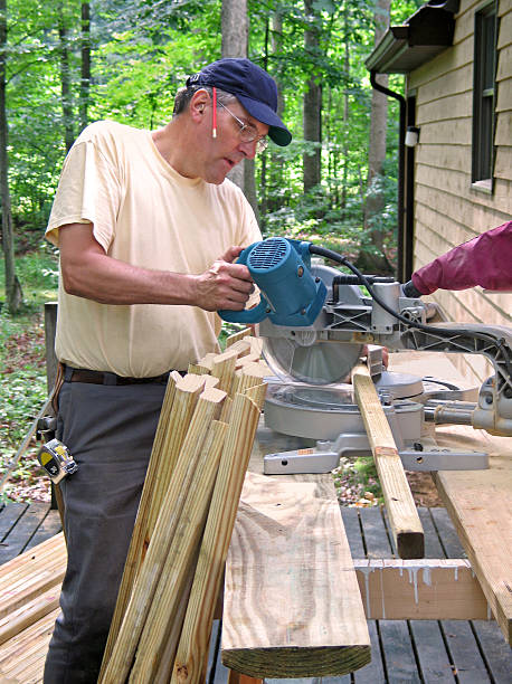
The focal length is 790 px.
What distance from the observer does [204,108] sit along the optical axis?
7.59 feet

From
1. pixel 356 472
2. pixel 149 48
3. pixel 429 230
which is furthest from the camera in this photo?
pixel 149 48

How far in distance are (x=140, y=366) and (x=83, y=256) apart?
394 millimetres

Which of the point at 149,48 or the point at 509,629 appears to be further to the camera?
the point at 149,48

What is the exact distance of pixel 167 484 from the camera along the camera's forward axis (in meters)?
1.90

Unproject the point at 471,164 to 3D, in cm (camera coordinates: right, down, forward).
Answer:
(166, -136, 605)

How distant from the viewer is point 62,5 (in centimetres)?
1186

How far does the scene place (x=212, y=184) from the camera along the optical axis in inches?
101

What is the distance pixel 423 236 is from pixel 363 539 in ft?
17.8

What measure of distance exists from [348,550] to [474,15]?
5.42 meters

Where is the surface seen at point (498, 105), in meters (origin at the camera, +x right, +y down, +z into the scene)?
(1.55, -1.52, 5.04)

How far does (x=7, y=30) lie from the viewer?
11195 millimetres

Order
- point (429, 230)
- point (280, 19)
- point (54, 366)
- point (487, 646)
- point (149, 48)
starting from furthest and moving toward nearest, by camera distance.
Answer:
point (280, 19) → point (149, 48) → point (429, 230) → point (54, 366) → point (487, 646)

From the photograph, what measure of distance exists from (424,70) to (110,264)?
745cm

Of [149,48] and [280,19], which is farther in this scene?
[280,19]

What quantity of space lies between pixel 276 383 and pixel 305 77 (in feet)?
40.2

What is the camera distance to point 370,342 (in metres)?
2.45

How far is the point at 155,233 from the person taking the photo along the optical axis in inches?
91.6

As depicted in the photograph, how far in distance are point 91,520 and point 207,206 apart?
3.36 feet

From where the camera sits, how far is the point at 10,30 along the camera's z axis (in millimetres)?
11516

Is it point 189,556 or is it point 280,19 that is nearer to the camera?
point 189,556

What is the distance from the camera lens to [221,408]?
173 centimetres

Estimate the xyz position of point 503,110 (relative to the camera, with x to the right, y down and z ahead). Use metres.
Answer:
(1.53, -1.44, 4.87)
